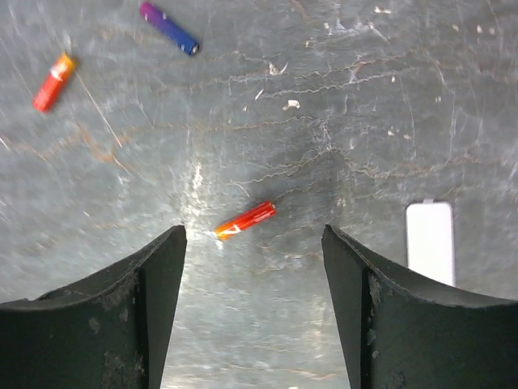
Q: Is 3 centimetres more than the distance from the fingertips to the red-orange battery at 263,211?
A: No.
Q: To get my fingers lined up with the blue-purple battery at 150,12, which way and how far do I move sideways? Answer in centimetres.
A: 6.4 centimetres to the left.
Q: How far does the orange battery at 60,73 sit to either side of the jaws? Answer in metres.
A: 0.129 metres to the left.
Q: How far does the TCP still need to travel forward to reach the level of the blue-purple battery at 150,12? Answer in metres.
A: 0.135 metres.
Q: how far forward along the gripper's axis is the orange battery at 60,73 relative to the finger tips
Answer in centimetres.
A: 11.8 centimetres.
